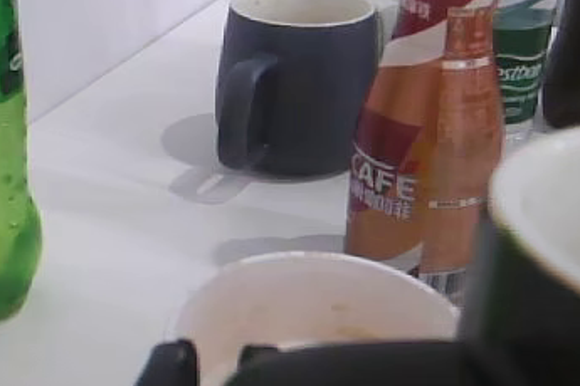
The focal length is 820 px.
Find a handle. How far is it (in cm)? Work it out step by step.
Location: (242, 150)
Opposite edges: (238, 169), (251, 59)
Size in pixels = sqrt((251 - 238)^2 + (169 - 59)^2) = 111 px
Physical size ≈ 5.5 cm
Depth = focal length * physical size / size in pixels = 820 * 5.5 / 111 = 40.6 cm
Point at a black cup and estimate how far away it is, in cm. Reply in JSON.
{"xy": [300, 57], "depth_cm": 41.0}
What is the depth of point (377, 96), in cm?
29.3
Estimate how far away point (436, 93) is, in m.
0.279
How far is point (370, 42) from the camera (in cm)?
42.9
